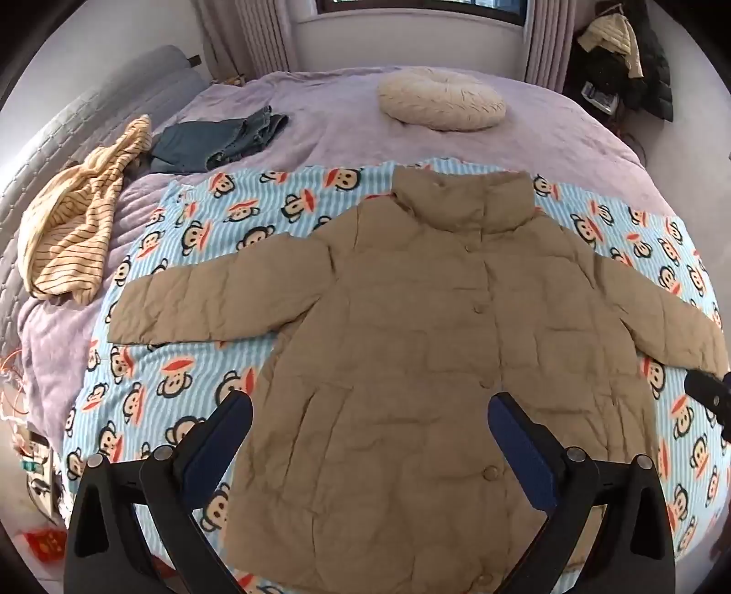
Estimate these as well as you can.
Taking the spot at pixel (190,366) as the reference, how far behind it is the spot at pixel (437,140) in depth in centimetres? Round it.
19
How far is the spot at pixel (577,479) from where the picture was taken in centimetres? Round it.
5
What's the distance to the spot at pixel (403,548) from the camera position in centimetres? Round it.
17
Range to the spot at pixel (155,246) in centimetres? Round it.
45
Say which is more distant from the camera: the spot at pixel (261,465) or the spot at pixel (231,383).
spot at pixel (231,383)
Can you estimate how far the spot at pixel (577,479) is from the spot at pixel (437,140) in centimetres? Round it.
64
